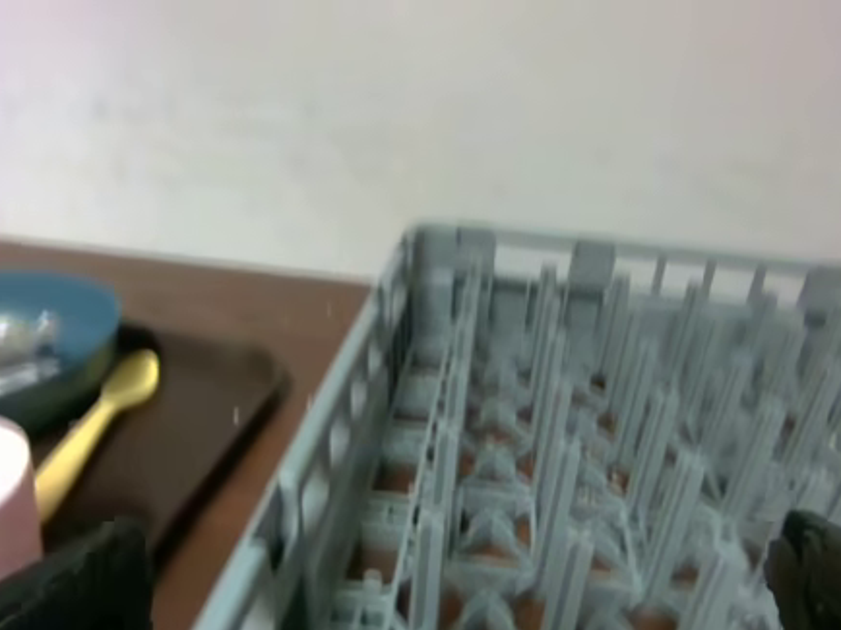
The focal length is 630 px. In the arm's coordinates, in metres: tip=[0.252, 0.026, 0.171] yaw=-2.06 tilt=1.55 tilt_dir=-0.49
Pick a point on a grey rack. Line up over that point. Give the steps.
Grey rack: pixel (613, 460)
Where the gripper would land: below the picture
Offset right in the picture ≈ 0.107 m
Offset up in the picture ≈ 0.250 m
Picture right, in the arm's axes = (cos(yaw), sin(yaw)) = (cos(-2.06), sin(-2.06)) = (-0.470, -0.883)
Picture up, in the arm's axes = (-sin(yaw), cos(yaw)) = (0.883, -0.470)
Move = offset right × picture right + offset up × picture up = 0.107 × (-0.470, -0.883) + 0.250 × (0.883, -0.470) = (0.170, -0.212) m
New position = tip + move = (0.252, 0.026) + (0.170, -0.212) = (0.422, -0.186) m
Length of the move = √(0.170² + (-0.212)²) = 0.272 m
Lined up before the move (within 0.02 m)? 0.272 ≥ 0.02, so no
